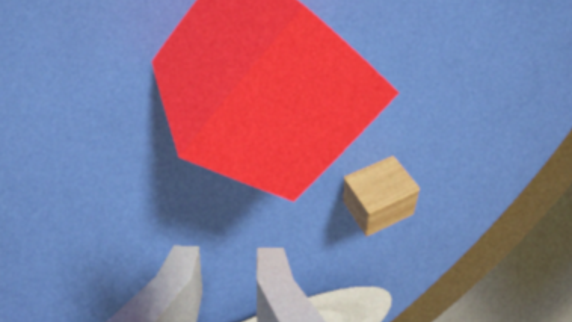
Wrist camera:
Question: Can you tell if the block at (263, 85) is closer to the camera than the spot at pixel (76, 161)?
Answer: yes

Question: For the spot at pixel (248, 259) and the spot at pixel (192, 35), which is farther from the camera?
Answer: I think the spot at pixel (248, 259).

Question: Is the spot at pixel (141, 61) more remote from the camera than the spot at pixel (222, 40)?
Answer: yes

Question: Please tell me the depth of the spot at pixel (326, 191) as seen from the camera. In centimeters, please.
Answer: That's 24.4 cm.

Question: How far away does the spot at pixel (403, 244) sit from the point where this was shot, in centimeters?
Answer: The camera is 34.7 cm from the spot at pixel (403, 244).

Question: Roughly how far is the spot at pixel (141, 61) from the block at (263, 85) in the actual scene, in centimeters?
Answer: Estimated: 6.6 cm.

Question: Measure the straight-line distance from the spot at pixel (192, 35) to the spot at pixel (326, 191). In centimeters, please.
Answer: approx 14.3 cm

Question: Next, the distance between the spot at pixel (403, 244) and the spot at pixel (222, 40). In centimeters, please.
Answer: About 28.9 cm apart.

